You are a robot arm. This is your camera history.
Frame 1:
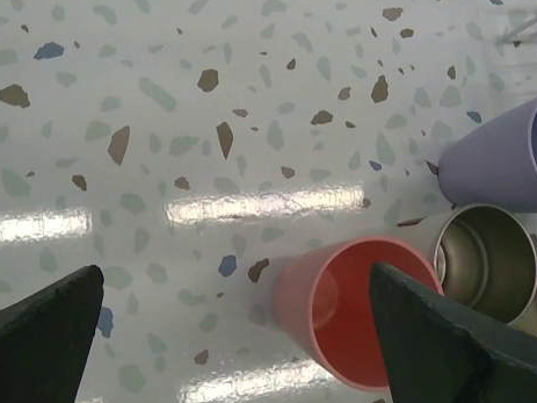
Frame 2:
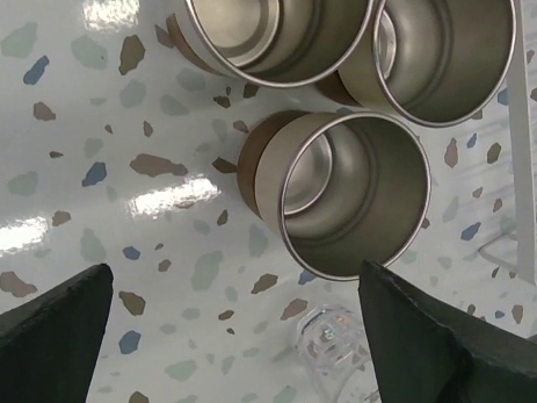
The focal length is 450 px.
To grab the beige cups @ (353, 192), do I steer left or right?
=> Right.
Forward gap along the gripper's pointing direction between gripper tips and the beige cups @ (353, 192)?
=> 95 millimetres.
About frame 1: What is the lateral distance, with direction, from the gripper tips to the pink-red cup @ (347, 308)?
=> Right 69 millimetres.
